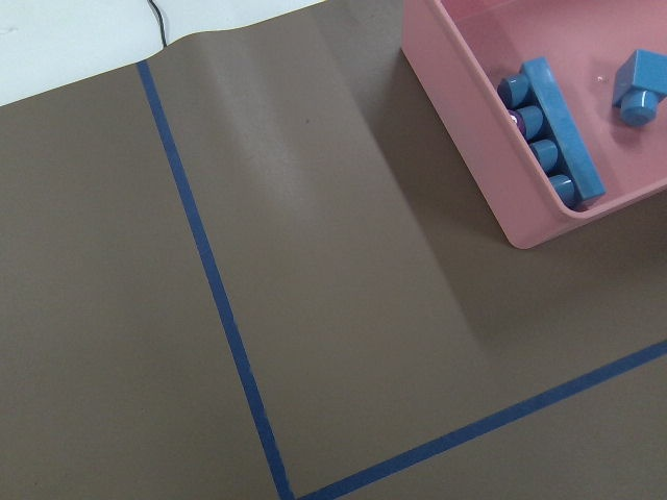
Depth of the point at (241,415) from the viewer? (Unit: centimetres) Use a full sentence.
The estimated depth of the point at (241,415) from the camera is 35.9 cm.
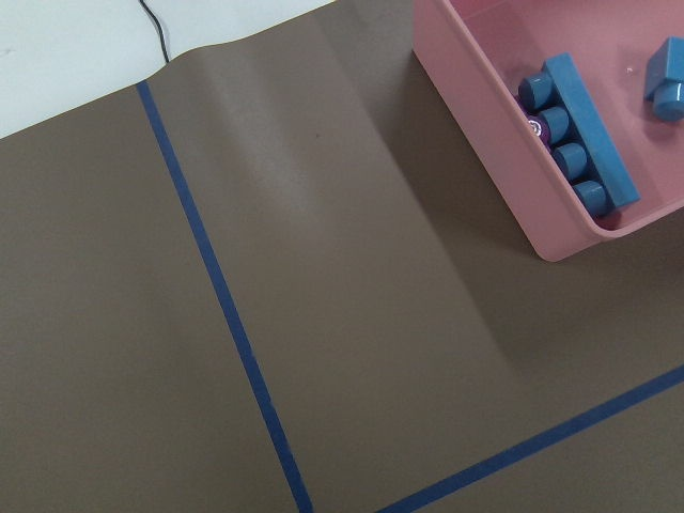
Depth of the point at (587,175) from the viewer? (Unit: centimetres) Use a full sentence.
The estimated depth of the point at (587,175) from the camera is 37.4 cm.
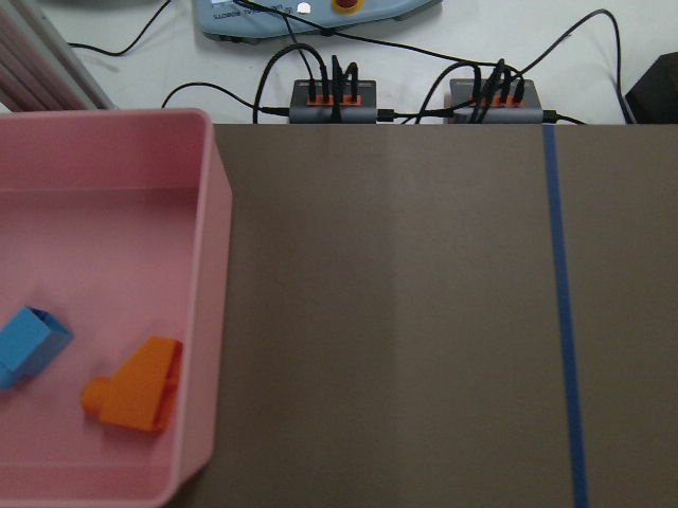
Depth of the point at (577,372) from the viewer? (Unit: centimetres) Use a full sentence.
The estimated depth of the point at (577,372) from the camera is 36.8 cm.
